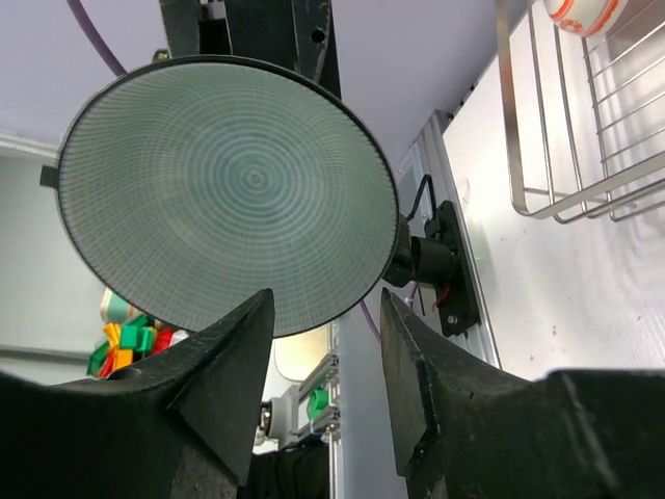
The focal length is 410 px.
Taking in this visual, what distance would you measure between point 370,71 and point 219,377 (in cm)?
65.6

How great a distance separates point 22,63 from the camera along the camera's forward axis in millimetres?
642

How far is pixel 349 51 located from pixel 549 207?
17.96 inches

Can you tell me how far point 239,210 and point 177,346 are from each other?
8.9cm

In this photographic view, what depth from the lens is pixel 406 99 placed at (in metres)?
0.703

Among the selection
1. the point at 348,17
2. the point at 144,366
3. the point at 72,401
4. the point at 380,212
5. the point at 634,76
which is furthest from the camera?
the point at 348,17

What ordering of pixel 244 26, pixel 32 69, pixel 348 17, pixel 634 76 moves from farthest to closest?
1. pixel 32 69
2. pixel 348 17
3. pixel 634 76
4. pixel 244 26

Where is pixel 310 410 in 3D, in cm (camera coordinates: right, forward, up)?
(-7.4, 98.8, -39.2)

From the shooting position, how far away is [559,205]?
28.6 centimetres

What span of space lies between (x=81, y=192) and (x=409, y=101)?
648 mm

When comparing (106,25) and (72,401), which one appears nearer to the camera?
(72,401)

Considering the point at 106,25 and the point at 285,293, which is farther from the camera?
the point at 106,25

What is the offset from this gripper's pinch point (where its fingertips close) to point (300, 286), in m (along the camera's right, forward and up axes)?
(-0.011, 0.021, 0.002)

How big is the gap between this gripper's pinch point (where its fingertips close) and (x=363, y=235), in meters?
0.031

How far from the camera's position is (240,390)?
0.340 ft

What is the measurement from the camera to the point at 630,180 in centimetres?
24.5

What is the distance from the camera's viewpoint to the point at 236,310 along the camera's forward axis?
0.120m

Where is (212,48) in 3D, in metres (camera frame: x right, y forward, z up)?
(-0.075, 0.237, 0.116)

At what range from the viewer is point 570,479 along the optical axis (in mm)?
33

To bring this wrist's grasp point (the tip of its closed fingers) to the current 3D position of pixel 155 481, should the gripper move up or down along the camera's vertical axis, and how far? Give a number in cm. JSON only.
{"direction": "down", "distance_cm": 1.9}

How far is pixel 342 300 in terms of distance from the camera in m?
0.168

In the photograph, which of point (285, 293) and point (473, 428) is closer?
point (473, 428)

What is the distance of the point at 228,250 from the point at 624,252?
0.337 meters

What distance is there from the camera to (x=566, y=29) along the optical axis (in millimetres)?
376

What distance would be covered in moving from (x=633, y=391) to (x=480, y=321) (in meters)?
0.500

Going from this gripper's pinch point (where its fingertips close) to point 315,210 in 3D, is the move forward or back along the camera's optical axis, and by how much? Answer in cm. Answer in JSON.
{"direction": "forward", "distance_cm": 2.1}

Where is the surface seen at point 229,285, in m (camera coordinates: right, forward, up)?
(-0.046, 0.169, -0.016)
